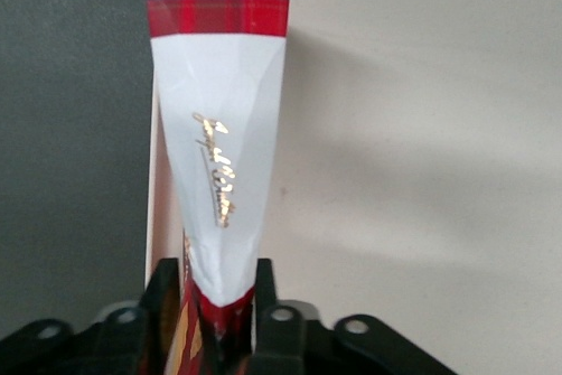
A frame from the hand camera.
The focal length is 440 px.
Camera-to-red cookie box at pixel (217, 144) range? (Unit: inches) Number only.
4.7
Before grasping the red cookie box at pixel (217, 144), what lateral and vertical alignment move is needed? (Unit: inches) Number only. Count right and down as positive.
(0.2, -2.3)
